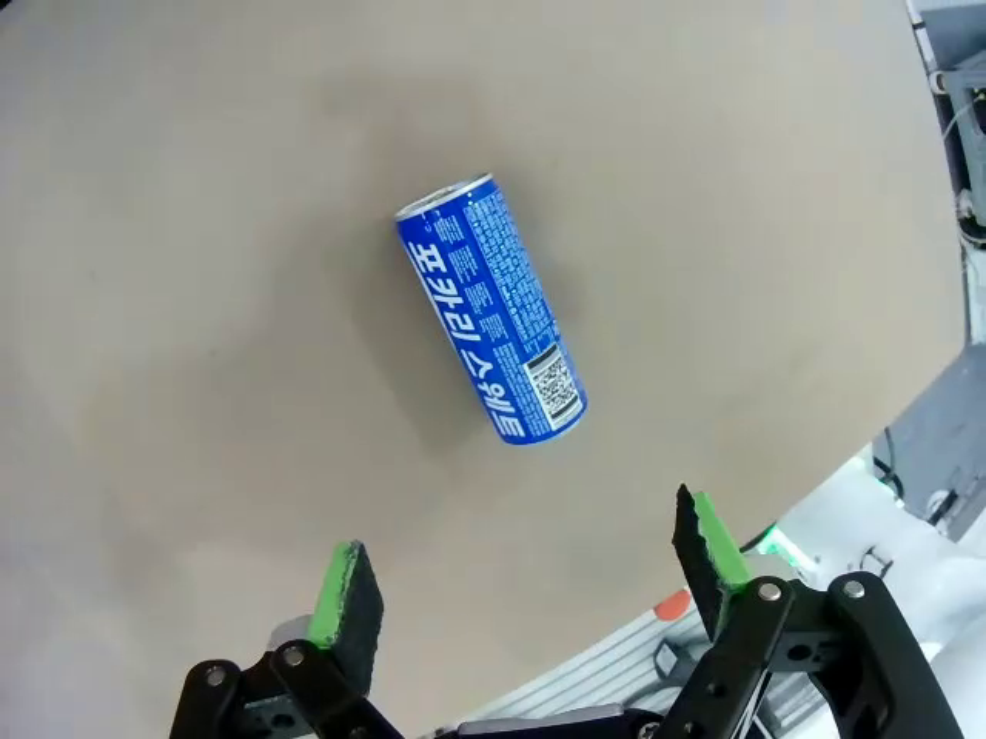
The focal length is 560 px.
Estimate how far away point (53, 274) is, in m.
0.226
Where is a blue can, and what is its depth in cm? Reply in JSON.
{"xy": [464, 245], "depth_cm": 23.3}
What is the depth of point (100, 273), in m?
0.234
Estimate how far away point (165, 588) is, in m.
0.294
